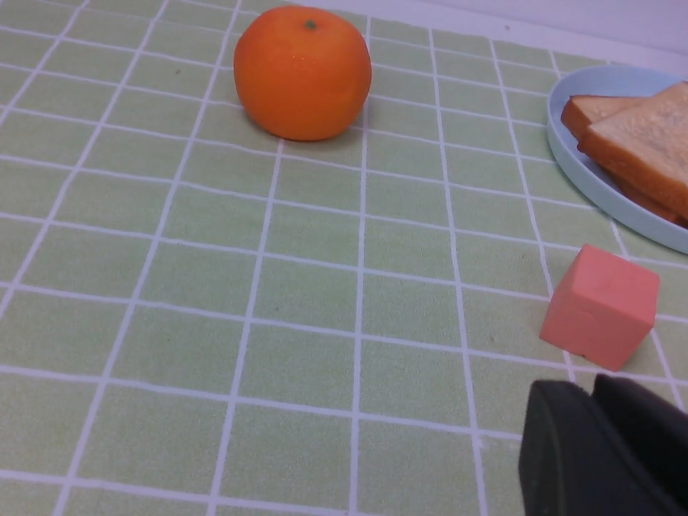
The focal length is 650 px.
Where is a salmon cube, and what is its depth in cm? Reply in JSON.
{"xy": [598, 307], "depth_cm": 27.3}
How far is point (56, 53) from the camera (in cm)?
38.8
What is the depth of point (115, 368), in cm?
24.9
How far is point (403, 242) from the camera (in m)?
0.327
